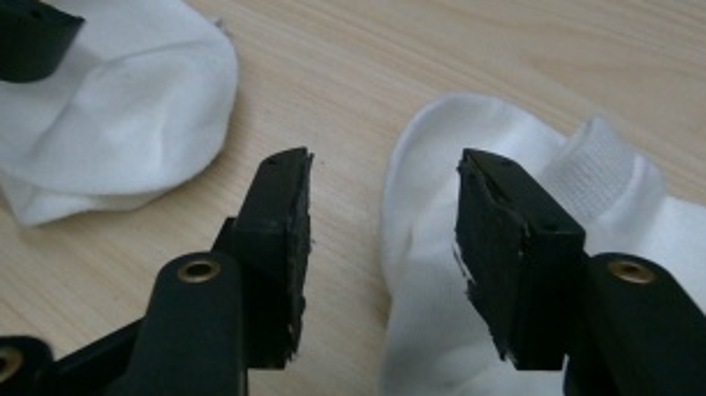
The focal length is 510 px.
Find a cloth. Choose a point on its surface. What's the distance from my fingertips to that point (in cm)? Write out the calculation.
Where the fingertips would meet: pixel (381, 186), depth ≈ 11.2 cm
Cloth: pixel (91, 137), depth ≈ 15.6 cm
Forward = object depth − fingertip depth = 15.6 − 11.2 = 4.4 cm
Right of the fingertips ≈ -8.7 cm
Down from the fingertips ≈ -1.3 cm
Distance = √(forward² + right² + down²) = √(4.4² + (-8.7)² + (-1.3)²) = 9.8 cm
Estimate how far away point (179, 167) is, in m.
0.148
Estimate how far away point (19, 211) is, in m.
0.147
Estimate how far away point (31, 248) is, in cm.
14.4
